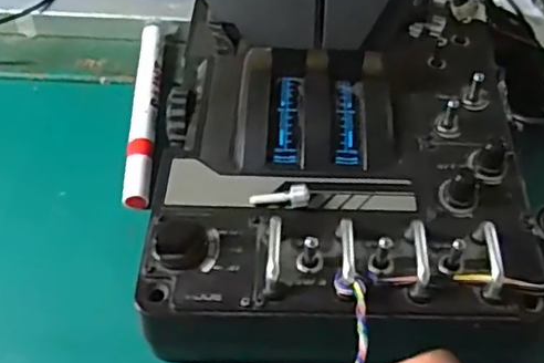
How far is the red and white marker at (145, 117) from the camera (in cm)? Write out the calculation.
Opposite edges: (152, 24), (134, 209)
True size across the view ~ 11.5 cm
Size in pixels = sqrt((152 - 134)**2 + (209 - 24)**2) = 186 px
Focal length ~ 650 px
Distance from the camera = focal length * true size / size in pixels = 650 * 11.5 / 186 = 40.2 cm
